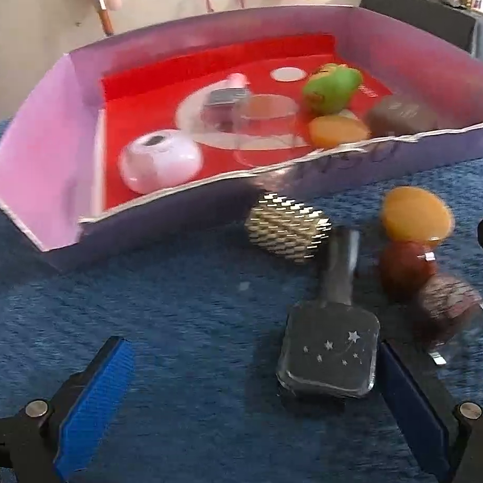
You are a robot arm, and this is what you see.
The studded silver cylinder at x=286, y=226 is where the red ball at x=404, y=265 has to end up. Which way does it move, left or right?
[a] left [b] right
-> a
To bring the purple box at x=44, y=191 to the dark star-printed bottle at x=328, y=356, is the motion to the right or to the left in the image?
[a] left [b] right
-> b
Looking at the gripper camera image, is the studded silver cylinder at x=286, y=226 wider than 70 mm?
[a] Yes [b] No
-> b
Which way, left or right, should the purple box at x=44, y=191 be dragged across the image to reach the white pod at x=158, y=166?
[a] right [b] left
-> a
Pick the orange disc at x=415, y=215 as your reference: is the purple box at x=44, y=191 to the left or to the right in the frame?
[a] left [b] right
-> a
